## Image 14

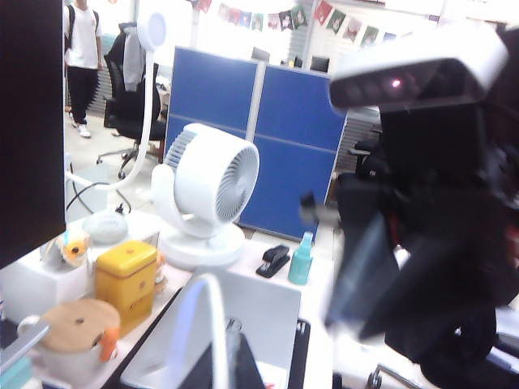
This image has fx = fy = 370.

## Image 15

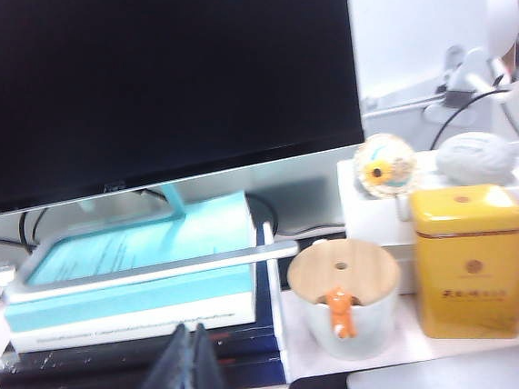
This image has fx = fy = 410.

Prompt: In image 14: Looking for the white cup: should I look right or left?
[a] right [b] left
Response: [b]

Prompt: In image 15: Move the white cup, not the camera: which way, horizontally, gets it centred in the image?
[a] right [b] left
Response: [b]

